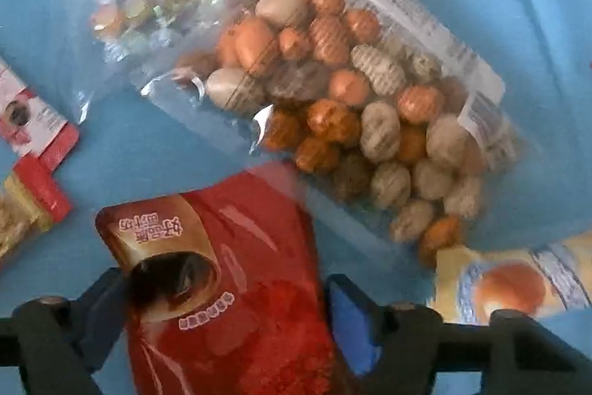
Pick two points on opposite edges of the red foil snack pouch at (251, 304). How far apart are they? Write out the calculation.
True size ≈ 6.1 cm
Endpoints: (128, 336), (320, 287)
Apparent size = √((320 - 128)² + (336 - 287)²) = 198 px
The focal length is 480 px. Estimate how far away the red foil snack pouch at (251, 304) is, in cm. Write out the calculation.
Depth = focal length × true size / apparent size = 480 × 6.1 / 198 = 14.8 cm
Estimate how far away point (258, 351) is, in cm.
13.5
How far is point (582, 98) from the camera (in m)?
0.180
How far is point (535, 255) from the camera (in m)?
0.150
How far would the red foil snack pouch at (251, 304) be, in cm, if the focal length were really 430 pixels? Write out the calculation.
Depth = focal length × true size / apparent size = 430 × 6.1 / 198 = 13.2 cm
